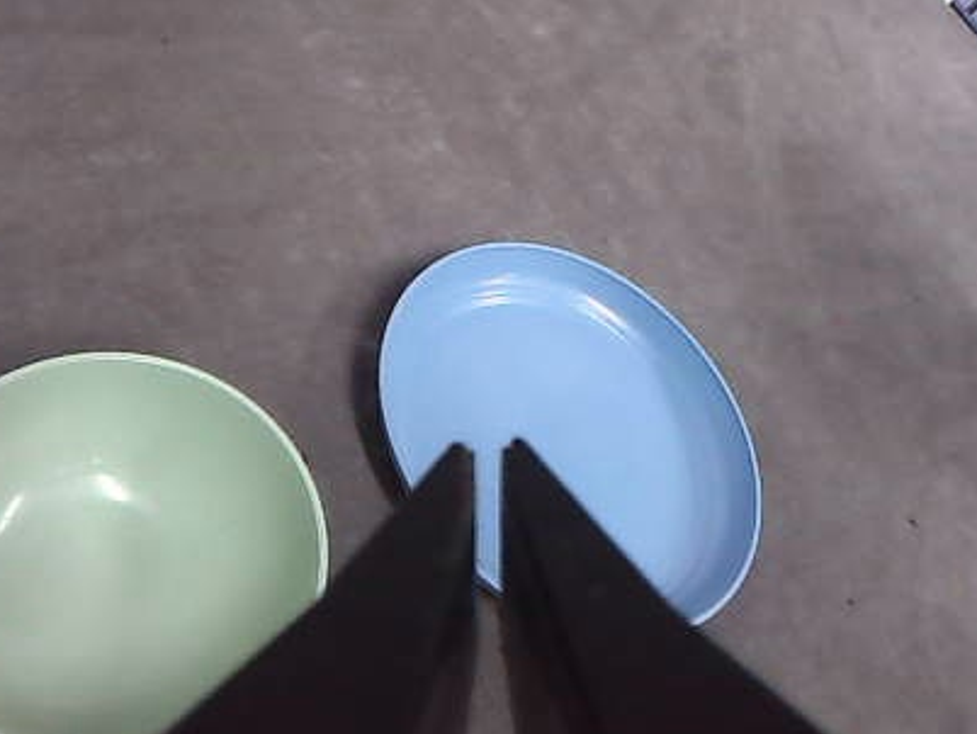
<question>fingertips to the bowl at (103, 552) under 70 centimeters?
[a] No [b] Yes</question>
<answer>[b] Yes</answer>
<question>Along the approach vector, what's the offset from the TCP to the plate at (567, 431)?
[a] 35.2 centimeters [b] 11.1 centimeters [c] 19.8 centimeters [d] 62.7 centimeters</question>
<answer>[a] 35.2 centimeters</answer>
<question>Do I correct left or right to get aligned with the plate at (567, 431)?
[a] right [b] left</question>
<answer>[a] right</answer>
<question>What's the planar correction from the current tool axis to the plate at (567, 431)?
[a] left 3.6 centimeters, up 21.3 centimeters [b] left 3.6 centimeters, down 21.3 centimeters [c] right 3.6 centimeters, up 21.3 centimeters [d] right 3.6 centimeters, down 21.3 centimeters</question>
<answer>[d] right 3.6 centimeters, down 21.3 centimeters</answer>
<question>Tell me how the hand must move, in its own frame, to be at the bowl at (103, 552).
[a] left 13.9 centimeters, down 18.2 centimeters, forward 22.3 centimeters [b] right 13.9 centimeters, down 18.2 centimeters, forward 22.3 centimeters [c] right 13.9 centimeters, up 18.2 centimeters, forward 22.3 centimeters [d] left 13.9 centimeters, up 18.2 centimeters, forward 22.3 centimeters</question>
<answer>[a] left 13.9 centimeters, down 18.2 centimeters, forward 22.3 centimeters</answer>
